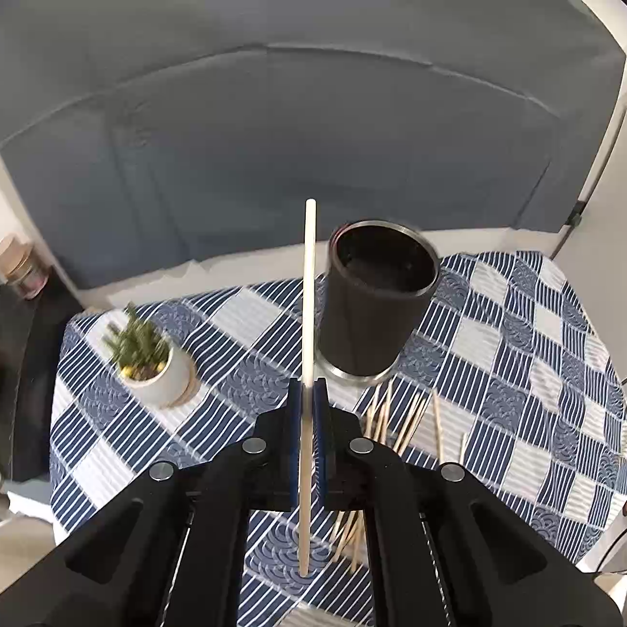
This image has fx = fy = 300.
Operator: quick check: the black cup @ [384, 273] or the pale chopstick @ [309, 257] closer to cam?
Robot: pale chopstick
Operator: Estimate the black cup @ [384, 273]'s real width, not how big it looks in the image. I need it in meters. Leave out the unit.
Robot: 0.09
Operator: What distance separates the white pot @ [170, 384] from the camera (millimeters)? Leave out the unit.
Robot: 286
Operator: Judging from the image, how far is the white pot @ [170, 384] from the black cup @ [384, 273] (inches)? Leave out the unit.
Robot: 10
